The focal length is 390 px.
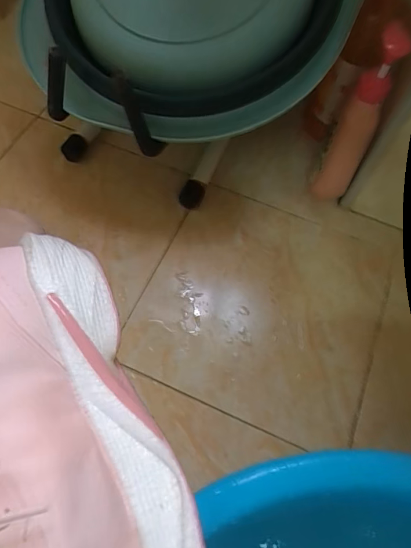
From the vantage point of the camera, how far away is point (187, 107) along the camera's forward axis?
1.370 ft

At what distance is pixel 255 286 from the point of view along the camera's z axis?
0.522 m

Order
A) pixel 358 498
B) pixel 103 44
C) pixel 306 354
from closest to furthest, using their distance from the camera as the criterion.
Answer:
pixel 358 498 → pixel 103 44 → pixel 306 354

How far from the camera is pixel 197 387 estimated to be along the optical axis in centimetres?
46.1

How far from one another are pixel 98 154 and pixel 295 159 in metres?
0.305

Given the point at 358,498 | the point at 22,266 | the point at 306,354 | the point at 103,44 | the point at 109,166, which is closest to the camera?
the point at 22,266

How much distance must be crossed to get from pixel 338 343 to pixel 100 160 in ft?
1.439

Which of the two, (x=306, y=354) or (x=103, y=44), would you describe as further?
(x=306, y=354)

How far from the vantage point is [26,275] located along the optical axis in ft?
0.687

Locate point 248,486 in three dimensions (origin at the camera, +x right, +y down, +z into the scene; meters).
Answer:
(0.030, 0.146, 0.267)

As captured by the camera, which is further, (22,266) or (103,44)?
(103,44)

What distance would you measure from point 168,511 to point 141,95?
400mm

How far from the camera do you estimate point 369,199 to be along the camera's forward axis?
0.559 m

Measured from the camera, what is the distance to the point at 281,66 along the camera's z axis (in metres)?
0.410

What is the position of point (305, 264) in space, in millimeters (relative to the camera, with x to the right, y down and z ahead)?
(138, -13, 537)

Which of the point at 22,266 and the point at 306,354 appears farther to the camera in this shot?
the point at 306,354

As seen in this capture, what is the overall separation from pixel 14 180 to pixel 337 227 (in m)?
0.487

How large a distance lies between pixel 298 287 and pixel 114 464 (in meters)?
0.395

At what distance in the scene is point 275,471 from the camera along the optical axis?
27.1 centimetres

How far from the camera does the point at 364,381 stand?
47.5 cm

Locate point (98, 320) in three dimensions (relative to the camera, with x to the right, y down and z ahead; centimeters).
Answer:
(-5.9, 2.6, 21.4)

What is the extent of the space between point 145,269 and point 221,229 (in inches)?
4.87

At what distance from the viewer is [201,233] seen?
55.5 centimetres
